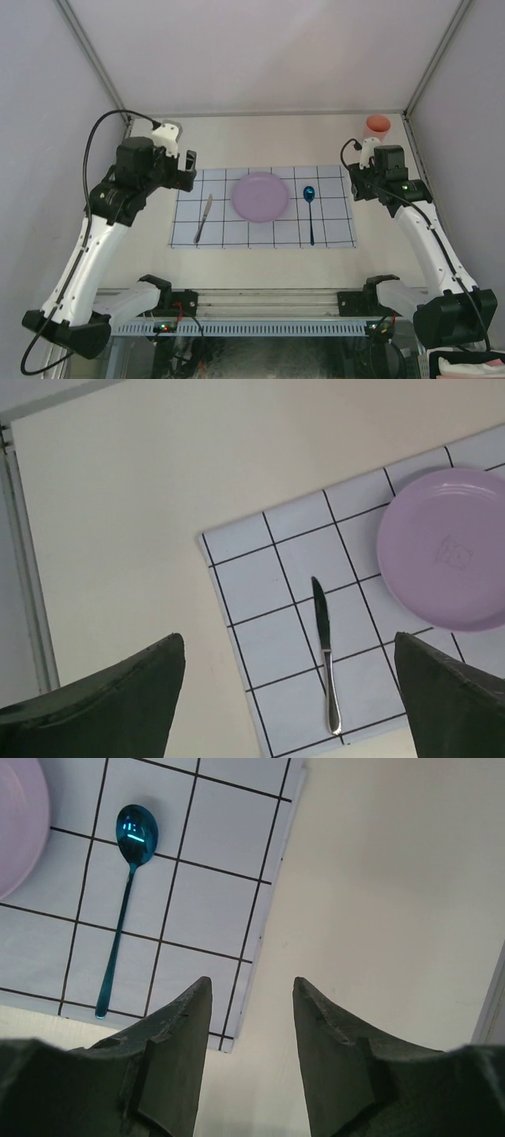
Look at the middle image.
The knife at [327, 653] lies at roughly forty-three centimetres from the camera.
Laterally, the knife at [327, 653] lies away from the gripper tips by four centimetres to the right.
